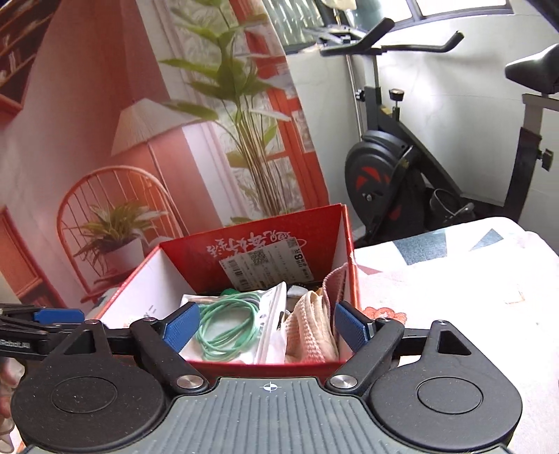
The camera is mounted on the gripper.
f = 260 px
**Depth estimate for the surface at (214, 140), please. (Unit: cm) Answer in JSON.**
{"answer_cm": 72.9}

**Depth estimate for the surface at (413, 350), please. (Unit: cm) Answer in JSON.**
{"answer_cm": 8.0}

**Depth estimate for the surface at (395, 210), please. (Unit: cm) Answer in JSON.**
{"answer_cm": 94.8}

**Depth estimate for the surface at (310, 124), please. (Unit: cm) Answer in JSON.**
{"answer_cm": 113.4}

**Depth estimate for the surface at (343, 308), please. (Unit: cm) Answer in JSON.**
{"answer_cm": 12.6}

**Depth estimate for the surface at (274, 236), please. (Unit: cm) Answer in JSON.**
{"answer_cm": 36.2}

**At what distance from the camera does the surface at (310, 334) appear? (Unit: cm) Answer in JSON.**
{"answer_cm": 19.7}

